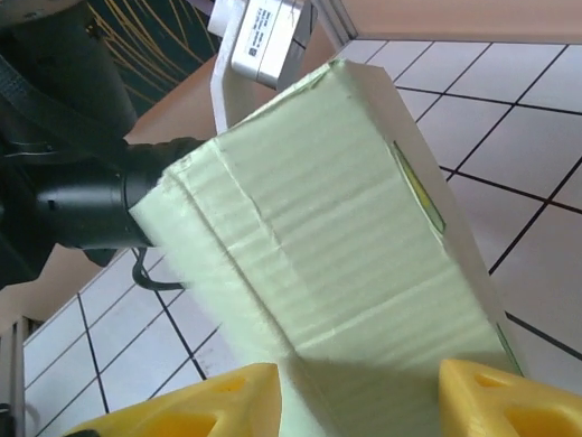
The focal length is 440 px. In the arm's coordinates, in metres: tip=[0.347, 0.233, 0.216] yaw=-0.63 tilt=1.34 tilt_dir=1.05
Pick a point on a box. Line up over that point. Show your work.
Box: at (328, 229)
Going straight down, the gripper lands at: (358, 384)
Offset right in the picture ≈ 0.008 m (measured parallel to the ground, though from here the point appears left of the landing spot)
Offset up in the picture ≈ 0.017 m
Picture right, in the arm's axes = (cos(yaw), sin(yaw)) = (cos(-0.63), sin(-0.63)) = (0.808, -0.589)
Picture up, in the arm's axes = (-sin(yaw), cos(yaw)) = (0.589, 0.808)
Move = offset right * picture right + offset up * picture up = 0.008 * (0.808, -0.589) + 0.017 * (0.589, 0.808) = (0.016, 0.009) m
Goal = tip + move = (0.347, 0.233) + (0.016, 0.009) = (0.363, 0.242) m
Distance to move = sqrt(0.016^2 + 0.009^2) = 0.018 m
Lined up before moving (within 0.02 m)? 0.018 < 0.02, so yes
